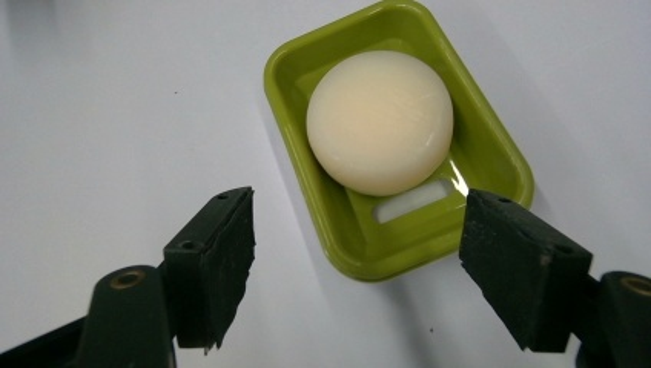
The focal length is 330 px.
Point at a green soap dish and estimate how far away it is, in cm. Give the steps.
Location: (373, 250)
Edges: (299, 177), (484, 97)
Size in the image = sqrt((484 - 299)^2 + (177 - 97)^2) = 202 px
Physical size: about 9.0 cm
Distance = focal length * physical size / size in the image = 330 * 9.0 / 202 = 14.7 cm
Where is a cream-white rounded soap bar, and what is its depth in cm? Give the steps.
Location: (381, 103)
Edges: (307, 123), (452, 123)
Size in the image = 452 - 307 = 145 px
Physical size: about 6.3 cm
Distance = focal length * physical size / size in the image = 330 * 6.3 / 145 = 14.3 cm
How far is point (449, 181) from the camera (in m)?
0.168
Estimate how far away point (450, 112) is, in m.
0.141
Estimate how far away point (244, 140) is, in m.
0.204
